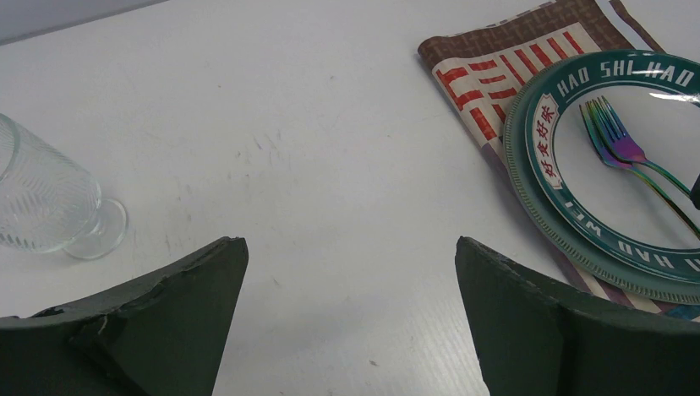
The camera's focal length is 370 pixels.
- what depth is the spot at <186, 95> at
Round it.
- Around 0.36 meters.
- What's the distance from my viewpoint to the spot at <385, 300>? Round it.
- Around 0.27 meters.
- Is the spot at <231, 362> farther from the camera than the spot at <149, 58>?
- No.
